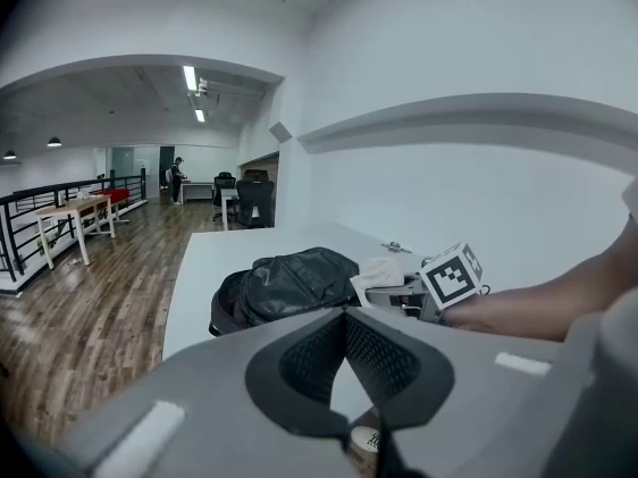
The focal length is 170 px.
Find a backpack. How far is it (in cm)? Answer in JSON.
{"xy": [286, 286], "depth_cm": 38.0}
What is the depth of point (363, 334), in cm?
8.6
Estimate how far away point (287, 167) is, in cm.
167.4
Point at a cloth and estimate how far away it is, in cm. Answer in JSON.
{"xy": [380, 274], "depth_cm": 30.2}
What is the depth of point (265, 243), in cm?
75.0
